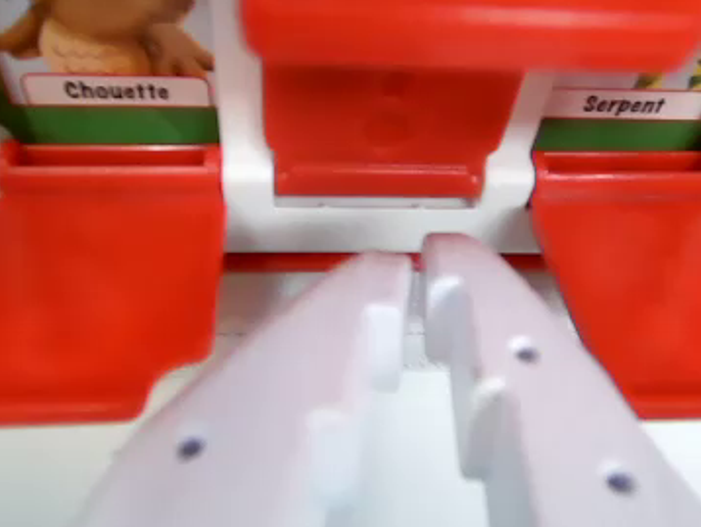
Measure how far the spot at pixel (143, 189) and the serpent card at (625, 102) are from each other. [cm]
6.0 cm
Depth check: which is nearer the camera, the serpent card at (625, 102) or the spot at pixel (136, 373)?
the spot at pixel (136, 373)
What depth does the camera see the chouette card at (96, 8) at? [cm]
7.0 cm
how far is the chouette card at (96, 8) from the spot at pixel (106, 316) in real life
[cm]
3.3 cm
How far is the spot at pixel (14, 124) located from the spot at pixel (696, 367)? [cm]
8.1 cm
